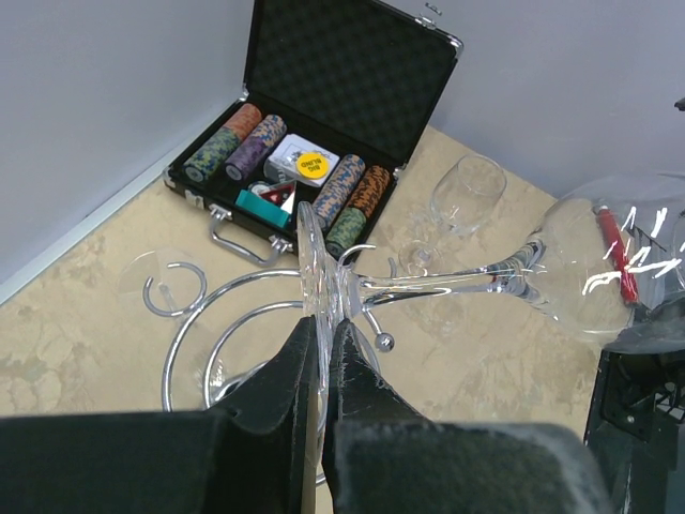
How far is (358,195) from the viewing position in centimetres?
62.3

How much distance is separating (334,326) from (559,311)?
88 millimetres

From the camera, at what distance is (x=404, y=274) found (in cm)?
62.3

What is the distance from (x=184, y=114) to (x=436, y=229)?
43.9 cm

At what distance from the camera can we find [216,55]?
645 mm

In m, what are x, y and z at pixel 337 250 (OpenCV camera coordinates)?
(-0.016, -0.014, 0.575)

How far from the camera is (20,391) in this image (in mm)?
443

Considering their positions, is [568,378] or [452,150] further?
[452,150]

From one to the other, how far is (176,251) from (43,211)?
0.160 metres

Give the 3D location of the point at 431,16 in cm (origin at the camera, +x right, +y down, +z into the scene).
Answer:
(12.4, -36.7, 62.3)

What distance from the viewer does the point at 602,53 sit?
2.000 ft

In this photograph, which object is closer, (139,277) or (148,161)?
(139,277)

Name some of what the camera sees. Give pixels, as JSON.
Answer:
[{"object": "wine glass", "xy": [451, 281]}]

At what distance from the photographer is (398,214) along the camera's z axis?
68.0 centimetres

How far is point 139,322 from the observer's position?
506 mm

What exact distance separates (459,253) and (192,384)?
1.418ft

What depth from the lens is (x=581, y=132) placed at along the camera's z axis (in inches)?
27.67

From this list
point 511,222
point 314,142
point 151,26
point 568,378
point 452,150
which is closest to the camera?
point 151,26
